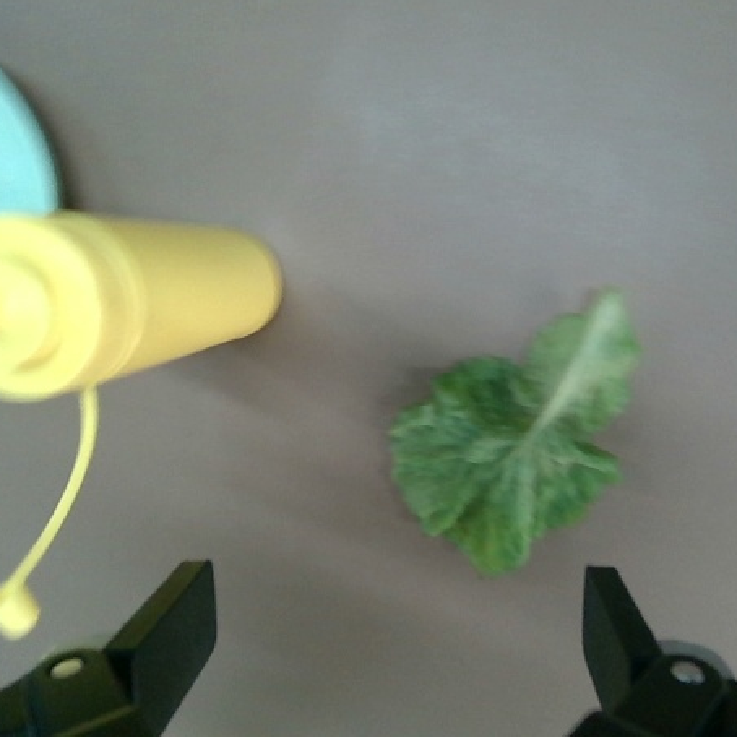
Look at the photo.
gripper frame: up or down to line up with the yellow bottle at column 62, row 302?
For pointing at the yellow bottle at column 62, row 302, the required vertical shift in the gripper frame is up.
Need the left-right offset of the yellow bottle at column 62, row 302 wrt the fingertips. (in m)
I'd say 0.113 m to the left.
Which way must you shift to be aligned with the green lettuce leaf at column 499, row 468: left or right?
Right, that's it.
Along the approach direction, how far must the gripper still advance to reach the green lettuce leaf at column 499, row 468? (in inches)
7.3 in along the approach axis.
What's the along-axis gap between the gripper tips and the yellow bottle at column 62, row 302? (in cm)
Roughly 4.7 cm.
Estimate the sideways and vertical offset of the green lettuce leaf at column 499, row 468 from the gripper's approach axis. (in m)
Move 0.042 m to the right and 0.028 m down.
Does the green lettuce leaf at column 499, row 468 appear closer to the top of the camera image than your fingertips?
Yes.
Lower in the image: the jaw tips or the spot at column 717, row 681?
The spot at column 717, row 681 is lower in the image.
